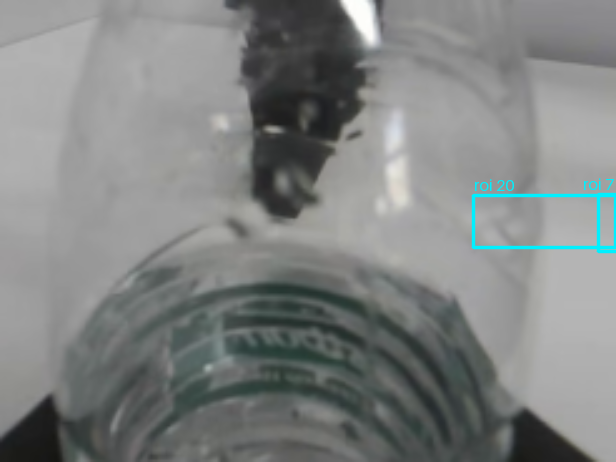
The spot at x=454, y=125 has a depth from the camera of 17.5 inches.
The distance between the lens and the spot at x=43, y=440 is 3.4 inches.
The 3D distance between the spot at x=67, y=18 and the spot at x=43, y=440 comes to 23.6 inches.
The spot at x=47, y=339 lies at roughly 9.1 inches from the camera.
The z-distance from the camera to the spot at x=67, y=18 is 24.0 inches.
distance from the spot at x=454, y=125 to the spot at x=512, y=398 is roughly 9.8 inches
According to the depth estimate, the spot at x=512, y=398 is 9.1 inches from the camera.
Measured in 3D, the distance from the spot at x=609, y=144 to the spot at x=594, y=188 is 3.0 inches.
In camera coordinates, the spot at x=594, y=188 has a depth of 14.9 inches.
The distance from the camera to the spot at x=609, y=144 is 17.3 inches.
